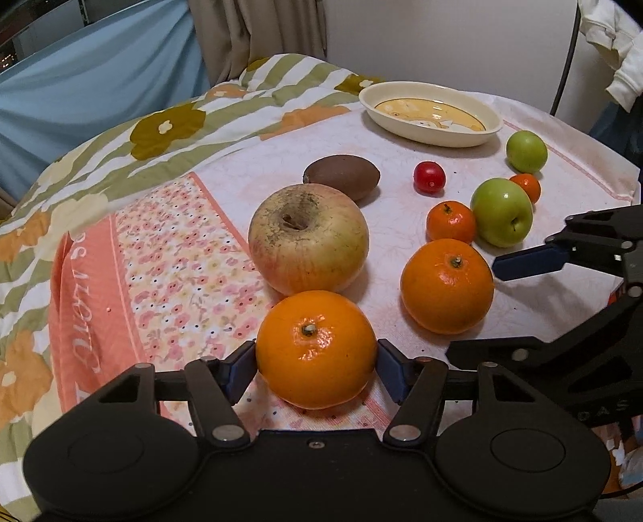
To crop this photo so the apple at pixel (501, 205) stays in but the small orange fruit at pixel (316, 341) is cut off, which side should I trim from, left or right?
Left.
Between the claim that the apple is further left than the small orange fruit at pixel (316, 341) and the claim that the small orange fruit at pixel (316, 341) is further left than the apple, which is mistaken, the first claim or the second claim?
The first claim.
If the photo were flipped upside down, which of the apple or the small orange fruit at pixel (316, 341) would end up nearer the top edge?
The small orange fruit.
